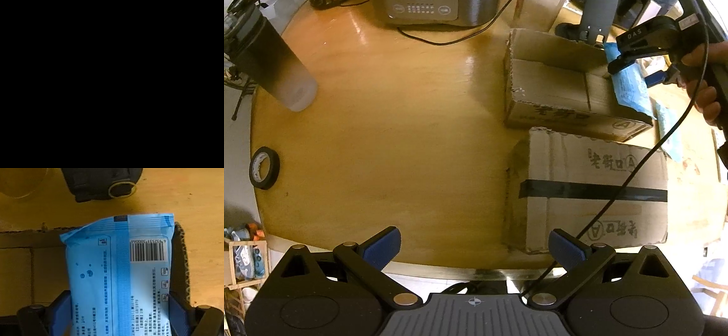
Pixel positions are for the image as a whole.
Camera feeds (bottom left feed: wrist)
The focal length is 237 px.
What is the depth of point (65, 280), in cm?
25.1
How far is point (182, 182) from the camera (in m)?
0.261
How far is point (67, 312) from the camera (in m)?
0.120
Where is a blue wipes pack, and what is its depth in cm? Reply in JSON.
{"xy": [119, 288], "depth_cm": 13.2}
